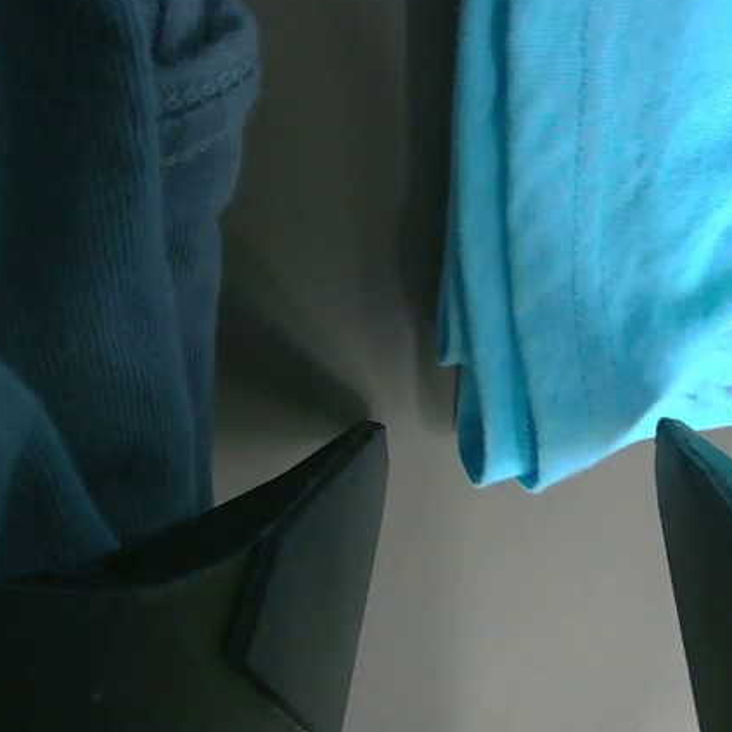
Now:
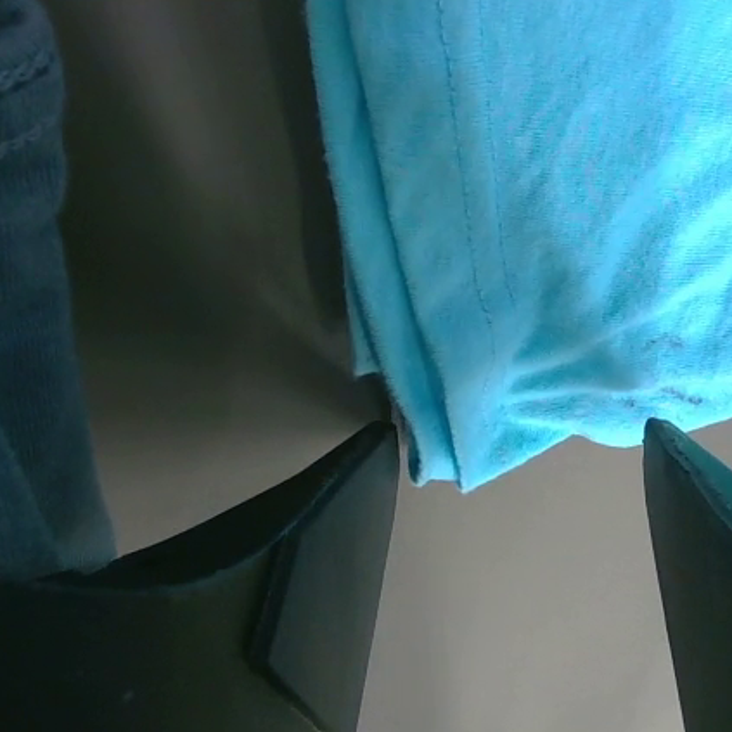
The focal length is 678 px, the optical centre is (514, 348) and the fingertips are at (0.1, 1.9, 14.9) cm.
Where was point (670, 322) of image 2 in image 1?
out of view
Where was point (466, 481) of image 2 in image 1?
[539, 481]
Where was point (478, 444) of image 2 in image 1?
[557, 443]
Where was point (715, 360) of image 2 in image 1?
out of view
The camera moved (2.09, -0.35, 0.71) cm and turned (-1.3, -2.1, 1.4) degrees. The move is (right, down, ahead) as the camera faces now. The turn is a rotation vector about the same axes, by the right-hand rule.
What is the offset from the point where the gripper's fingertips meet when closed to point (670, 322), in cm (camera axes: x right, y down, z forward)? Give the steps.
Same point in image 1: out of view, so can't triangulate
Depth by eye ~ 14.1 cm
Right of the camera = (x - centre x) * depth / focal length = (670 - 514) * 14.1 / 678 = 3.2 cm
Down from the camera = (y - centre y) * depth / focal length = (322 - 348) * 14.1 / 678 = -0.5 cm
Offset = (right, down, depth) - fingertips = (3.2, -0.5, 14.1) - (0.1, 1.9, 14.9) = (3.1, -2.4, -0.8) cm
Is that point where the fingertips would close? no
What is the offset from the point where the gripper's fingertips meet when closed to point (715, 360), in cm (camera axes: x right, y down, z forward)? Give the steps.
Same point in image 1: out of view, so can't triangulate
Depth by eye ~ 15.0 cm
Right of the camera = (x - centre x) * depth / focal length = (715 - 514) * 15.0 / 678 = 4.4 cm
Down from the camera = (y - centre y) * depth / focal length = (360 - 348) * 15.0 / 678 = 0.3 cm
Offset = (right, down, depth) - fingertips = (4.4, 0.3, 15.0) - (0.1, 1.9, 14.9) = (4.3, -1.6, 0.1) cm
Is that point where the fingertips would close? maybe
